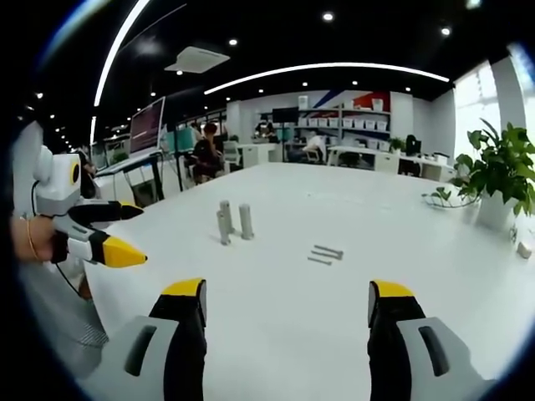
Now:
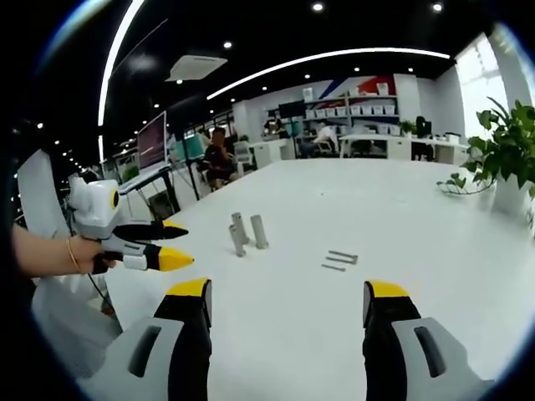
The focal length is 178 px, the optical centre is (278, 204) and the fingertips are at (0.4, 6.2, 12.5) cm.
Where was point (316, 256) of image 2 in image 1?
[302, 249]
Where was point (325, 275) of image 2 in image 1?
[311, 268]
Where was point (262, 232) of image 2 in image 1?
[248, 223]
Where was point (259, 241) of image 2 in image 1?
[245, 231]
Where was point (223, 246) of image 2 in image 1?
[208, 233]
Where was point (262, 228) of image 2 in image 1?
[249, 219]
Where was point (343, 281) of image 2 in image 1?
[329, 274]
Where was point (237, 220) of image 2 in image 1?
[225, 208]
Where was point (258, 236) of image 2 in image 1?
[245, 227]
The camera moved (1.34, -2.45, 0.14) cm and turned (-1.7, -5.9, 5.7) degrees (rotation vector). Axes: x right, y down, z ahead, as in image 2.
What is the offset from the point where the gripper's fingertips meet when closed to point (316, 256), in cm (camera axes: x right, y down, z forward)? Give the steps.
Same point in image 1: (302, 249)
Lens distortion: small
With the camera's turn undone = (302, 249) rotated by (1.7, 5.9, -5.7) degrees = (325, 241)
Shift in y = 241 − 256 = -15 px
Pixels from centre = 241 − 204 = 37 px
Depth = (focal length × move down − pixels from centre × move ahead) ÷ shift = (178 × (-2.45) − 37 × 0.14) ÷ (-15) = (-436.1 − 5.18) ÷ (-15) = -441.28 ÷ (-15) = 29.4 cm
Right of the camera ≈ 6.5 cm
Down from the camera ≈ 9.0 cm
Offset = (right, down, depth) − fingertips = (6.5, 9.0, 29.4) − (0.4, 6.2, 12.5) = (6.1, 2.8, 16.9) cm
Is that point where the fingertips would close? no
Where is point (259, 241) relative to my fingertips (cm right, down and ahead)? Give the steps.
Same point in image 1: (245, 231)
Lens distortion: too large to triangulate
Depth by eye ≈ 32.4 cm
Right of the camera ≈ -3.6 cm
Down from the camera ≈ 6.9 cm
Offset = (right, down, depth) − fingertips = (-3.6, 6.9, 32.4) − (0.4, 6.2, 12.5) = (-4.0, 0.7, 19.9) cm
Is that point where the fingertips would close? no
